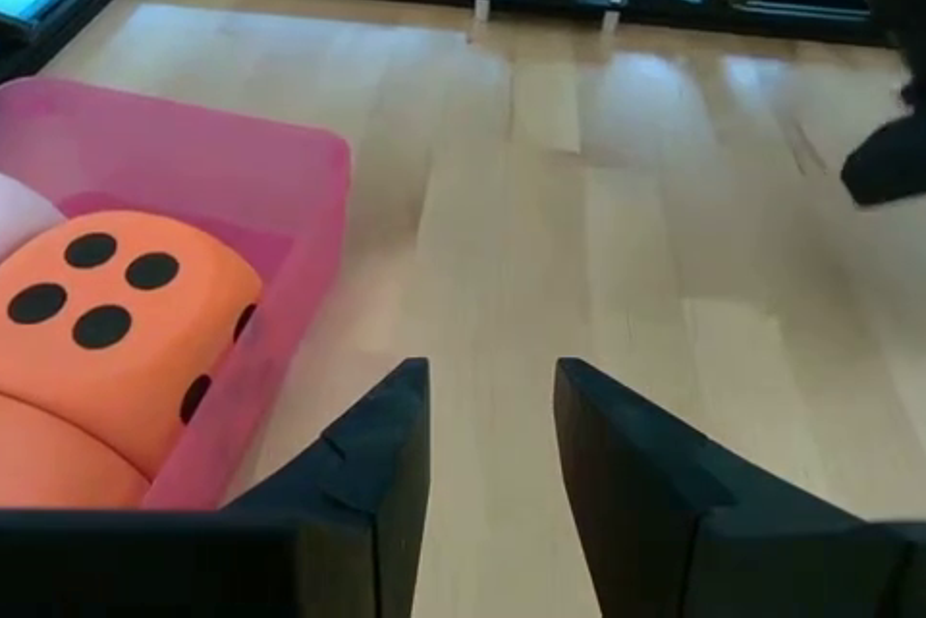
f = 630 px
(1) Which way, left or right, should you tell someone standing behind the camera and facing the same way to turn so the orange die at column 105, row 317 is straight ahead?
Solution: left
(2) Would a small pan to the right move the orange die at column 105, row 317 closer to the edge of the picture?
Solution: yes
